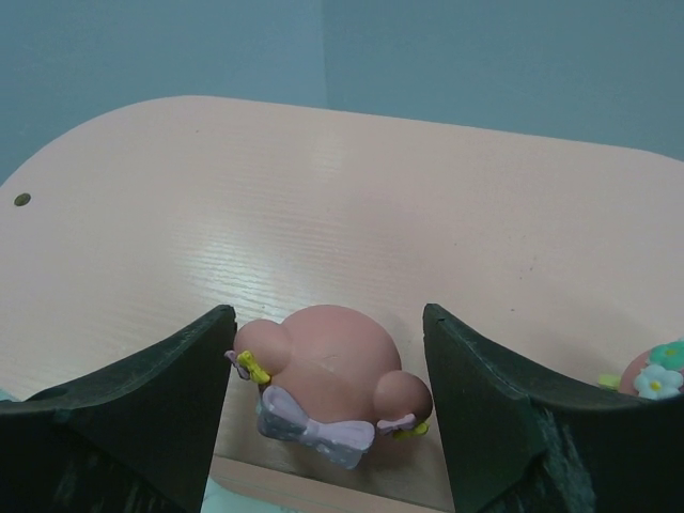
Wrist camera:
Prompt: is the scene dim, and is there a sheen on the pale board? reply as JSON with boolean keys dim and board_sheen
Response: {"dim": true, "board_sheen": true}

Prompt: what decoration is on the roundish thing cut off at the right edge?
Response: small flowers, white and green

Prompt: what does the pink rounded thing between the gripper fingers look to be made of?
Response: It looks like smooth molded plastic, rubber or resin, but I can't tell which.

Prompt: Compute the depth of the spot located at (375,214) in camera coordinates.
Response: Maybe 0.198 m.

